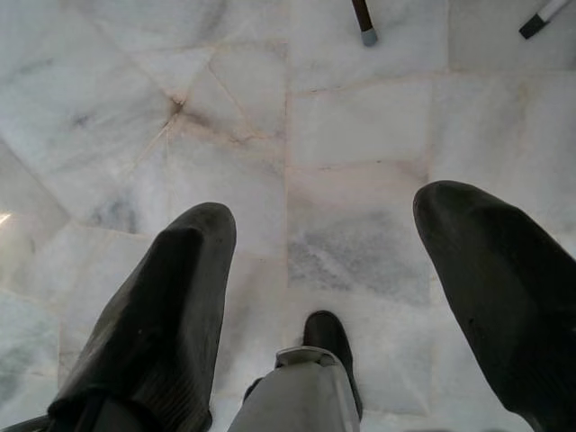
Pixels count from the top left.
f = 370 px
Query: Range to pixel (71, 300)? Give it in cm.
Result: 74.1
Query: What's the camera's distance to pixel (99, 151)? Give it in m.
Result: 0.754
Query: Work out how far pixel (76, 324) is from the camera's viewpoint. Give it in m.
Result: 0.736
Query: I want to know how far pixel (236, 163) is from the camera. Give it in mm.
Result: 704
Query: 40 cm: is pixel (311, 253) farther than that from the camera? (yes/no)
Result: yes
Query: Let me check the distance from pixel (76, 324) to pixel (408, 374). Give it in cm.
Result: 64.9
